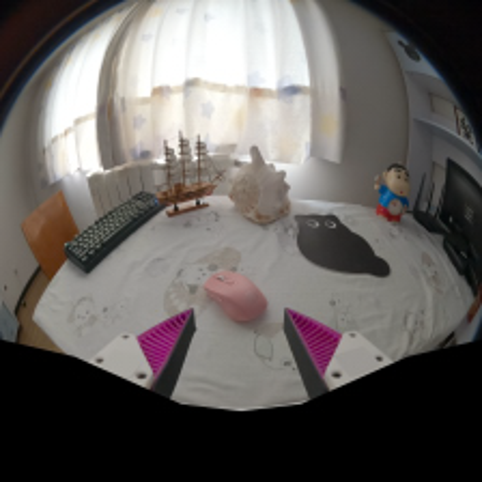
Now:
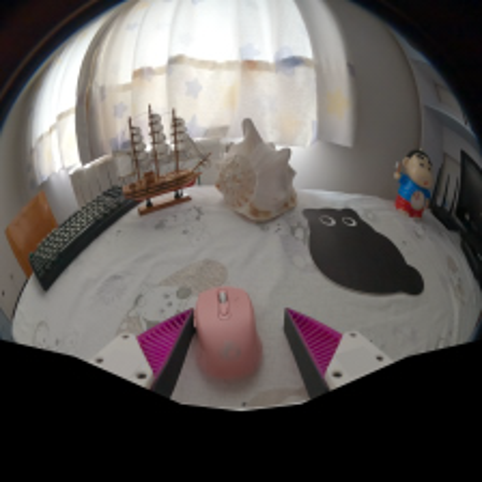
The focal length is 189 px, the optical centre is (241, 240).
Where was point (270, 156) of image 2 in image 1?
[270, 175]
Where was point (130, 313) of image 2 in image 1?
[175, 281]
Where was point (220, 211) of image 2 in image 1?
[233, 215]
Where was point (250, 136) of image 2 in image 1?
[256, 160]
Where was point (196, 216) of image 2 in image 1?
[215, 218]
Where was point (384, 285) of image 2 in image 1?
[352, 267]
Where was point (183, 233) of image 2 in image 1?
[207, 230]
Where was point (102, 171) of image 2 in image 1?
[121, 177]
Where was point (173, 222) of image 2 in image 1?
[197, 222]
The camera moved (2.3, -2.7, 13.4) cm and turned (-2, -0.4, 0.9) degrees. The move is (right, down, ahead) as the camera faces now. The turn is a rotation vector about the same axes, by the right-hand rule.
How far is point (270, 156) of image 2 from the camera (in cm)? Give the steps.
Match in image 1: (270, 175)
Lens distortion: too large to triangulate
Depth ≈ 32.3 cm
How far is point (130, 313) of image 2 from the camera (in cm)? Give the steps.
Match in image 1: (175, 281)
Lens distortion: too large to triangulate
Depth ≈ 19.5 cm
